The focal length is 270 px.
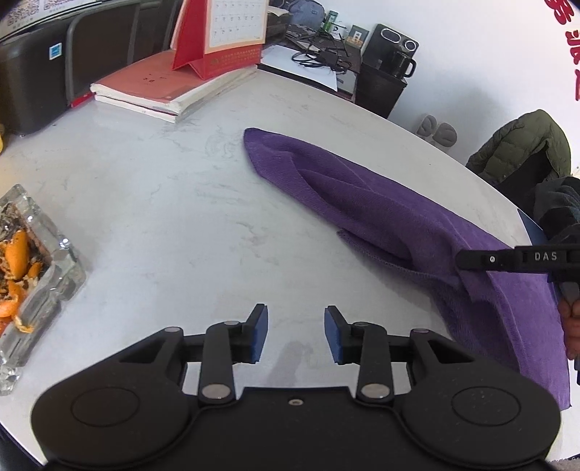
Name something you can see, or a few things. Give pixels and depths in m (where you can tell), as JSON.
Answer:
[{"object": "glass ashtray", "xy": [54, 286]}, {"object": "purple towel", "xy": [381, 203], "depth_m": 0.264}, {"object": "dark jacket", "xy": [522, 145]}, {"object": "red desk calendar", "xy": [225, 36], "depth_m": 0.302}, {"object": "white marble table", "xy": [163, 203], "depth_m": 0.226}]

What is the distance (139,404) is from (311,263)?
0.198 m

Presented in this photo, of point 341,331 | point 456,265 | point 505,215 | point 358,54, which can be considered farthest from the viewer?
point 358,54

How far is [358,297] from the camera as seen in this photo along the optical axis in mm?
232

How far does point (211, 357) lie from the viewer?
0.075 metres

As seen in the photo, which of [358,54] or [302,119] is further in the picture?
[358,54]

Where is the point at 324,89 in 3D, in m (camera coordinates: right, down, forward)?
(0.071, -0.381, 0.574)

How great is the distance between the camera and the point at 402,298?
9.70 inches

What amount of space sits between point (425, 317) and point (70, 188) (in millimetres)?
386

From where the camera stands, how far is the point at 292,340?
19.2cm

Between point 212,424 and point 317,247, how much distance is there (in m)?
0.209

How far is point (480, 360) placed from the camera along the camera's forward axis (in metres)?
0.063

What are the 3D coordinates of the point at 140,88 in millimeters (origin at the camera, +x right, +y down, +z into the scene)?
(-214, -218, 278)

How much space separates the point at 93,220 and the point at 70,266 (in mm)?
71

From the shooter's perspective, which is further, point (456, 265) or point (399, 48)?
point (399, 48)

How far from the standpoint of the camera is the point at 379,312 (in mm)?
229

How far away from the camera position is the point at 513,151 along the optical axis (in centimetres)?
84.9

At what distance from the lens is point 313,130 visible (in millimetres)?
376
